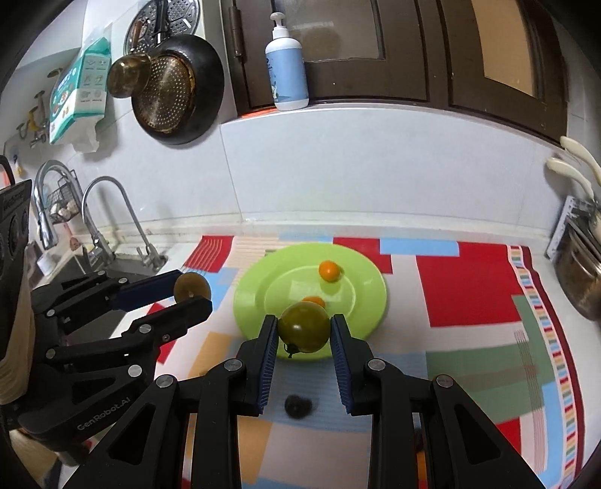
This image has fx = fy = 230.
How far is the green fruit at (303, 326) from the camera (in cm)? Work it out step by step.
Real span ≈ 2.6 cm
Endpoints: (296, 302), (312, 353)
Span in the image = √((312 − 296)² + (353 − 302)²) = 53 px
Depth = focal length × real span ÷ span in the image = 230 × 2.6 ÷ 53 = 11.3 cm
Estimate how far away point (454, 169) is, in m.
0.31
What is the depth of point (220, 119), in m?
0.34
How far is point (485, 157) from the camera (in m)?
0.27
